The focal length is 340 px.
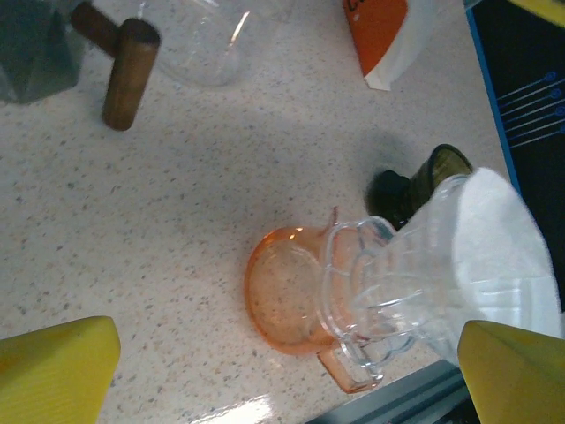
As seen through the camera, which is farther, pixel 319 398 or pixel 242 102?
pixel 242 102

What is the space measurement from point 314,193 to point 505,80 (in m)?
0.642

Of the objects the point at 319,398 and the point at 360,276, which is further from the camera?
the point at 319,398

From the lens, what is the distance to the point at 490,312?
0.530 feet

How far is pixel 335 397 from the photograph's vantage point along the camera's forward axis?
0.981ft

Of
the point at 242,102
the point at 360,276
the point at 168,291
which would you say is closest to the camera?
the point at 360,276

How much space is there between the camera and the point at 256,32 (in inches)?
13.64

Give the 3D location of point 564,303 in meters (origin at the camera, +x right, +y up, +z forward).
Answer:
(0.531, -0.173, 0.640)

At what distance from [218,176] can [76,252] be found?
11.7 cm

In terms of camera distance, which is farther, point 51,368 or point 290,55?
point 290,55

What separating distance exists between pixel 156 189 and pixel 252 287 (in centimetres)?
10.3

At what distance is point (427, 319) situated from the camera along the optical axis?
0.485 ft

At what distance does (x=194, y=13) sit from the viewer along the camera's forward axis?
0.307 metres

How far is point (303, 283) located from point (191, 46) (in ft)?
0.752

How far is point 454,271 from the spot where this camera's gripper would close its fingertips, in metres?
0.075

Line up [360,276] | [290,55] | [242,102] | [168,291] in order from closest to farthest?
[360,276]
[168,291]
[242,102]
[290,55]

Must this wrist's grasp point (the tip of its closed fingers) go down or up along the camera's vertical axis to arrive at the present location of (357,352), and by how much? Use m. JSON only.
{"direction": "down", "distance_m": 0.052}

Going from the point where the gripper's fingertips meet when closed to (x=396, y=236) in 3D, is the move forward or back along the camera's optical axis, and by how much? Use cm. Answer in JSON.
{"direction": "forward", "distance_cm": 8.6}

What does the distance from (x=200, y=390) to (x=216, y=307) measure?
0.056 m

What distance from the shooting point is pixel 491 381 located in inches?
3.12

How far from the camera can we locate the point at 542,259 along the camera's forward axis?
0.189 m

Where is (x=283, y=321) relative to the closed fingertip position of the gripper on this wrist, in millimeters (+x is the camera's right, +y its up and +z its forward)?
(0, -57, 189)

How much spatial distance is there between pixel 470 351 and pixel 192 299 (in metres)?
0.197

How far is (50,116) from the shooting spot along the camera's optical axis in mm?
220

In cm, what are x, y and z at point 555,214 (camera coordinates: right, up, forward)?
(52.5, -0.5, 65.3)

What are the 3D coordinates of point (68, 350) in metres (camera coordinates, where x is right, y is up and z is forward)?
(-0.047, -0.030, 0.074)

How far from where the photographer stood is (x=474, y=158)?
22.88 inches
